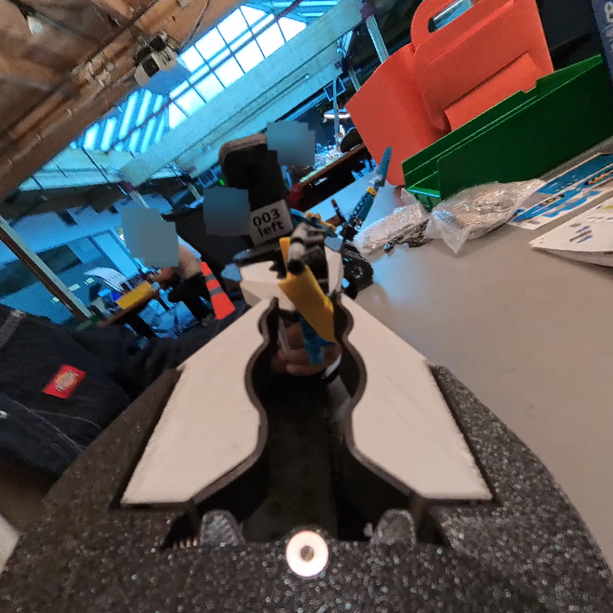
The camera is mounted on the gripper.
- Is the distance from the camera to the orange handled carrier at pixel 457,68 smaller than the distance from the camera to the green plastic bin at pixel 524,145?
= No
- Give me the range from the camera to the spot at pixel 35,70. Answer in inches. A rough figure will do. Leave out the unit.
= 165
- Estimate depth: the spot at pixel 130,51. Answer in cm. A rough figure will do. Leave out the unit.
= 448
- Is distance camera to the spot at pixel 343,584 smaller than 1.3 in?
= No
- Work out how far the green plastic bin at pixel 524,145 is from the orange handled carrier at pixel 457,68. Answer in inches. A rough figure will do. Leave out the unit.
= 10
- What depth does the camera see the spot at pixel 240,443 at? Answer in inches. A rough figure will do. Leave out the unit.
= 3
